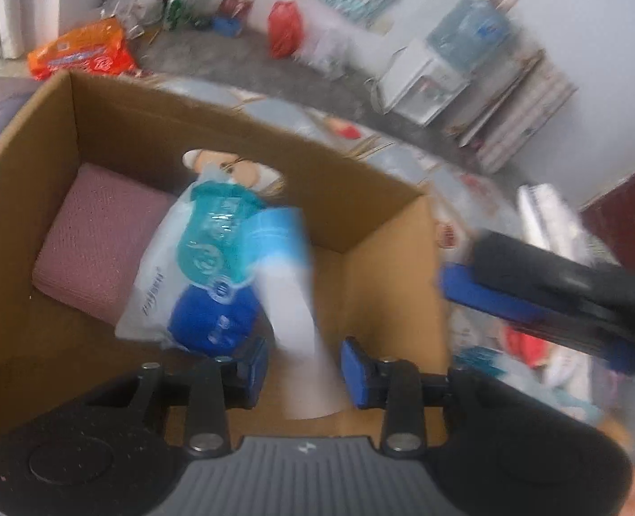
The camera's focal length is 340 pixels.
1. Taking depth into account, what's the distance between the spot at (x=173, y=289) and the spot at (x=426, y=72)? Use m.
About 1.547 m
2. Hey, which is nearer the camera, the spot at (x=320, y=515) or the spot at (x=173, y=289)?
The spot at (x=320, y=515)
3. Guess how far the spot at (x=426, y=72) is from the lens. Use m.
About 1.338 m
